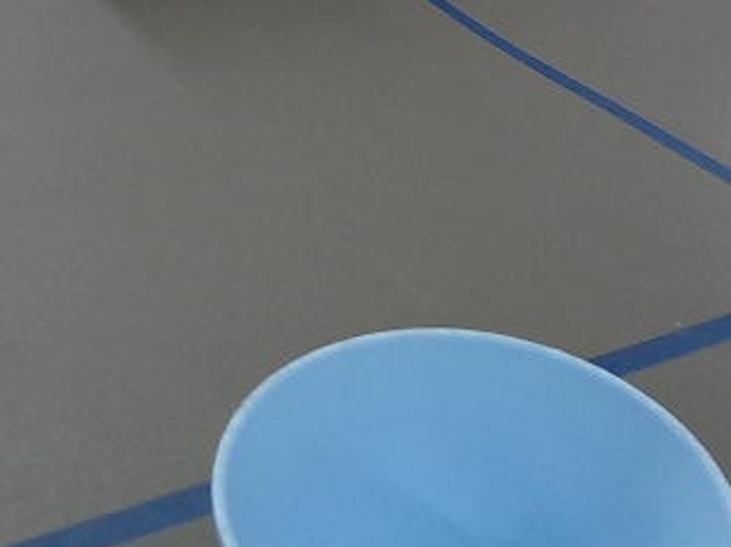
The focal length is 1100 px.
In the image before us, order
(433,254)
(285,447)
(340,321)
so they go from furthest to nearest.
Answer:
(433,254) > (340,321) > (285,447)

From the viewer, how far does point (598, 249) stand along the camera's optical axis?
395 mm

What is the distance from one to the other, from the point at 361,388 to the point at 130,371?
5.42 inches

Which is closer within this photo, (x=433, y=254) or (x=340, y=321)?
(x=340, y=321)

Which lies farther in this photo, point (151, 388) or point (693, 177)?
point (693, 177)

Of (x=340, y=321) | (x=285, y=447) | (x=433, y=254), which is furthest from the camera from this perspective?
(x=433, y=254)

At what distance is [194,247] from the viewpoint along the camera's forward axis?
37.6 centimetres

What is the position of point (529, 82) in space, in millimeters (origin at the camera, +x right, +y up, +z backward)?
(77, 90, -520)

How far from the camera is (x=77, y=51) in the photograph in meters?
0.514

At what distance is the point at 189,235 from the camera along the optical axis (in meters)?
0.382

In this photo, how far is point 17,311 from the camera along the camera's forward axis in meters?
0.336

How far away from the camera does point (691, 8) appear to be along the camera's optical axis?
0.627m

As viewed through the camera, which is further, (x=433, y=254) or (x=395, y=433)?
(x=433, y=254)

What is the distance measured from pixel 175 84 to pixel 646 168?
0.678ft

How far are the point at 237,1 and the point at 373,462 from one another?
428 millimetres

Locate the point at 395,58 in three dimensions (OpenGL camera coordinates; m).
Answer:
(0.015, 0.105, -0.532)

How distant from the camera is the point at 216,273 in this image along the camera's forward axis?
1.190 ft

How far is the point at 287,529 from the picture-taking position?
19.7 cm

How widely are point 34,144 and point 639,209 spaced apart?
236 millimetres

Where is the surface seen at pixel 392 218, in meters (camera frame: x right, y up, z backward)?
(0.010, 0.020, -0.402)

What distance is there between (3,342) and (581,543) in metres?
0.191

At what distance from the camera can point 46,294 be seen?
34.5 cm

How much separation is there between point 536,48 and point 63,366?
328mm
